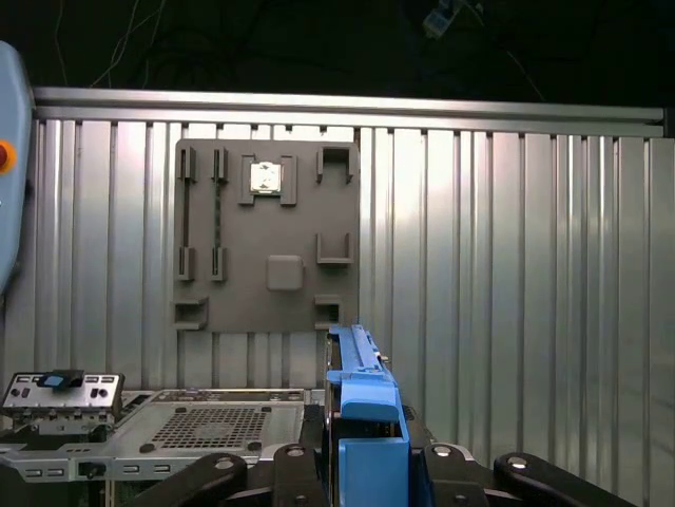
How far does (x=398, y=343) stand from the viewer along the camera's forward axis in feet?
1.584

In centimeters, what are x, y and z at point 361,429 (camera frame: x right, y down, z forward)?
(0.7, 5.3, 13.0)

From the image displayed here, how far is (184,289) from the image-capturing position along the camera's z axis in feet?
1.505

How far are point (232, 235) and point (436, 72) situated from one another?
3.655 feet

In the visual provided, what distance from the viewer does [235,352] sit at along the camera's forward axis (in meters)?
0.472

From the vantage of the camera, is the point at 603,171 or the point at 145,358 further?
the point at 603,171

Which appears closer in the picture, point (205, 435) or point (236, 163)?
point (205, 435)

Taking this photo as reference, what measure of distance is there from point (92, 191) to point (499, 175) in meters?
0.471

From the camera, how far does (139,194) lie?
47.0 centimetres

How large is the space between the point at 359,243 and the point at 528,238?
0.203m

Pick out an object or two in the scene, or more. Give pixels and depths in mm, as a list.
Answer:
- blue rail [365, 406]: 127 mm
- grey plate [269, 238]: 469 mm

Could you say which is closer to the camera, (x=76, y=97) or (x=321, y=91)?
(x=76, y=97)

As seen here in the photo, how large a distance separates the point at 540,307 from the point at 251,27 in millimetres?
1227

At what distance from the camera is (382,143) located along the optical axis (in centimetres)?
48.6

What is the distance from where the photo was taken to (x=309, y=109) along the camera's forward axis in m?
0.485

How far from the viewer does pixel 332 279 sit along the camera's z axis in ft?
1.559

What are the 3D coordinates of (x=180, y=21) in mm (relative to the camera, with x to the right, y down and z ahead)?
(-487, -737, 1283)

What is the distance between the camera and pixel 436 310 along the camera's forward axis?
1.594ft
